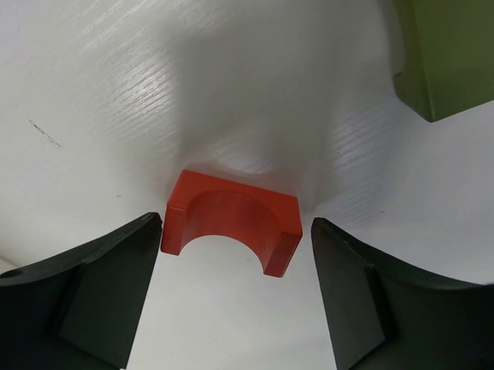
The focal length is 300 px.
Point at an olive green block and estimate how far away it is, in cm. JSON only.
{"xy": [446, 79], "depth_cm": 9.3}
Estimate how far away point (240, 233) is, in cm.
15.2
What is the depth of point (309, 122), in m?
0.133
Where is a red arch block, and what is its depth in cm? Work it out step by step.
Position in the image: (206, 204)
Edge pixels: (167, 209), (299, 238)
Apparent size = sqrt((299 - 167)^2 + (238 - 209)^2) = 135 px
Actual size ≈ 5.8 cm
Depth = focal length * actual size / apparent size = 300 * 5.8 / 135 = 12.9 cm
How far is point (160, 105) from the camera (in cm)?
13.1
